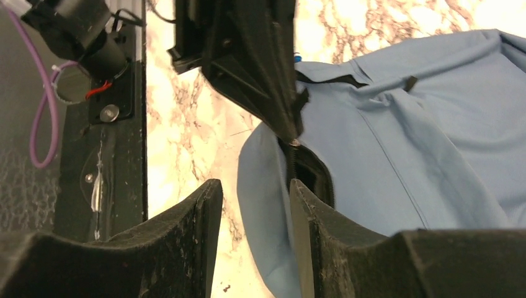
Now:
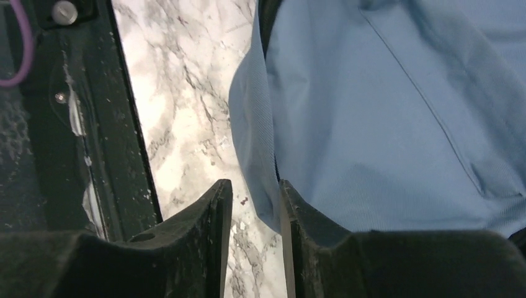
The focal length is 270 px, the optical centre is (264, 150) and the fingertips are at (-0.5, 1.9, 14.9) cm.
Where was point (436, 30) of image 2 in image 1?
[416, 133]
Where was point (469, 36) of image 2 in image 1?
[441, 141]
